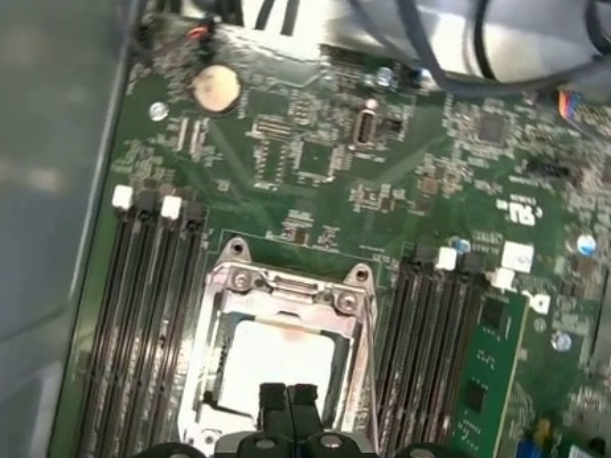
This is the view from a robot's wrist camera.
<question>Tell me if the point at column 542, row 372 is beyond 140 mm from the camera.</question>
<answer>Yes.</answer>
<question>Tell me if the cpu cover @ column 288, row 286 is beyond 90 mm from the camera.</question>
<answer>Yes.</answer>
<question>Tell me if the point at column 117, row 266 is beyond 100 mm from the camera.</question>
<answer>Yes.</answer>
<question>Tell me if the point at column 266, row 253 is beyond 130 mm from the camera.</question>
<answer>Yes.</answer>
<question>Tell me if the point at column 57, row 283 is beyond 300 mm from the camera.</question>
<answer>No.</answer>
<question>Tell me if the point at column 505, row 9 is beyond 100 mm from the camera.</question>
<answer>Yes.</answer>
